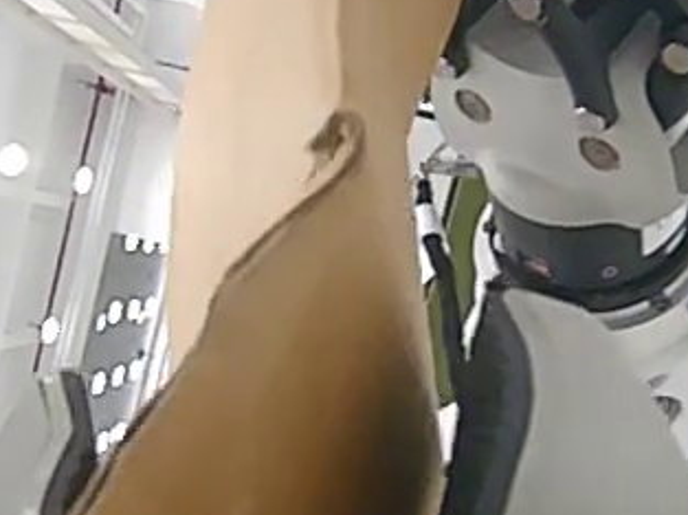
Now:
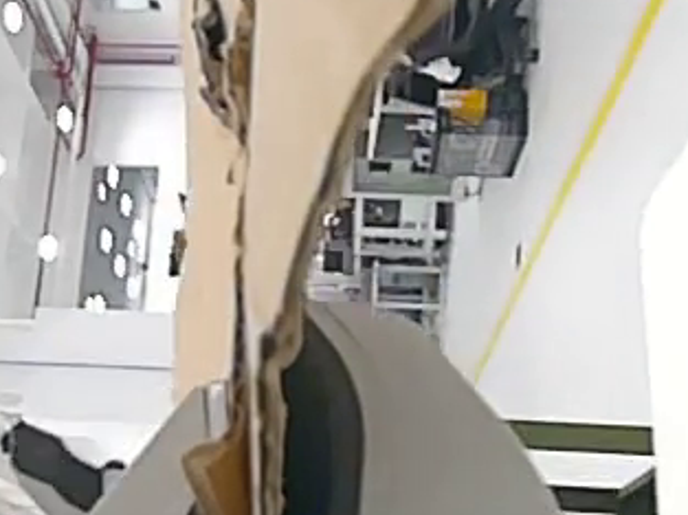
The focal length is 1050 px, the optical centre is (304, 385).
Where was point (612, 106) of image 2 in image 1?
out of view
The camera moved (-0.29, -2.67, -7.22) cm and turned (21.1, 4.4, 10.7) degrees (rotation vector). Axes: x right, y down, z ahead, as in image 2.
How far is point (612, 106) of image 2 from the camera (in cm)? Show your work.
Match in image 1: out of view, so can't triangulate
Depth by eye ~ 322.6 cm
